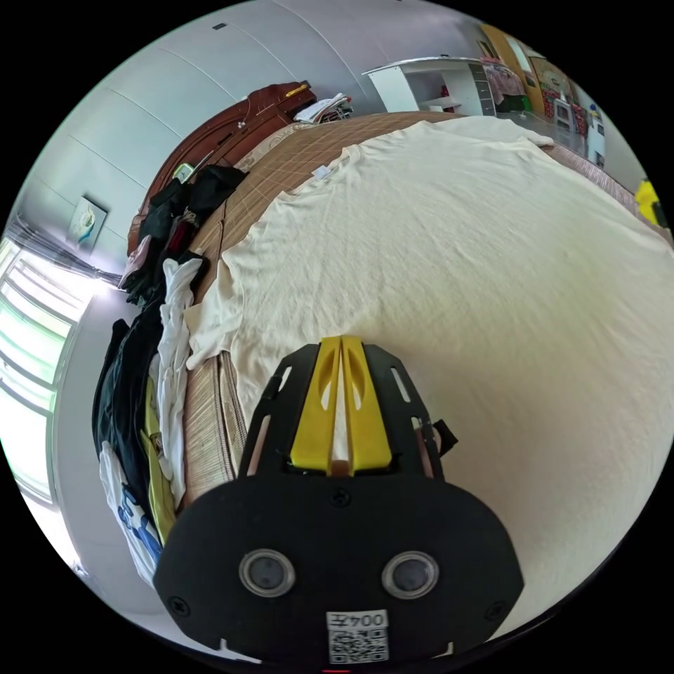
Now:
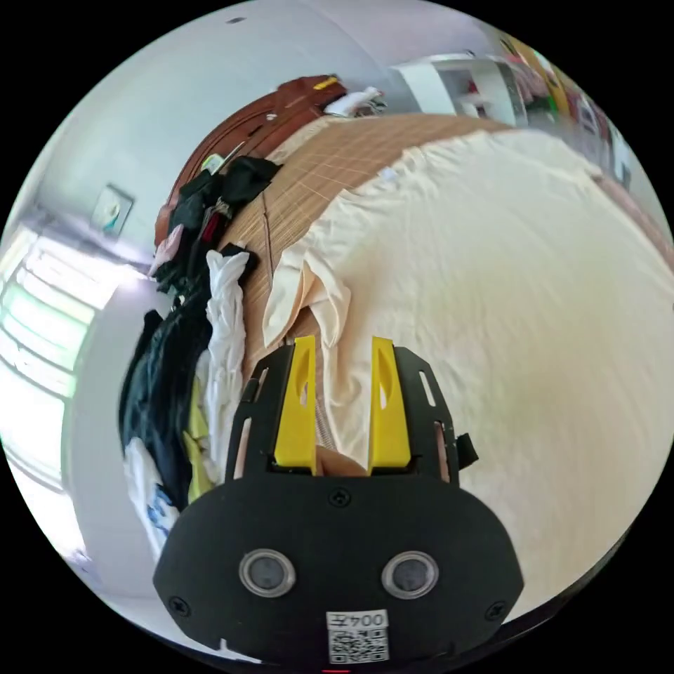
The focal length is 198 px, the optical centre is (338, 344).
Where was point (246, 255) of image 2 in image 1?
[199, 261]
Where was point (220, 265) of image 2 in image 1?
[174, 271]
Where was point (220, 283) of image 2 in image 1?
[172, 288]
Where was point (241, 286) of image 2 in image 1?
[192, 290]
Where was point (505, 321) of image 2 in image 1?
[406, 292]
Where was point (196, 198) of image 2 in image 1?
[164, 207]
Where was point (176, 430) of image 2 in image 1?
[134, 430]
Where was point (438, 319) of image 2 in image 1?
[336, 300]
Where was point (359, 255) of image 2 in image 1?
[280, 251]
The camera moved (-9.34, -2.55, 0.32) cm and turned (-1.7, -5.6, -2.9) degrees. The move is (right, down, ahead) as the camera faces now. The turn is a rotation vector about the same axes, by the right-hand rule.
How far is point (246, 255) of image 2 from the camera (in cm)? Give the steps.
In image 1: (199, 261)
Lens distortion: too large to triangulate
Estimated depth: about 51.2 cm
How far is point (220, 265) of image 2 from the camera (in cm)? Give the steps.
In image 1: (174, 271)
Lens distortion: too large to triangulate
Estimated depth: about 50.5 cm
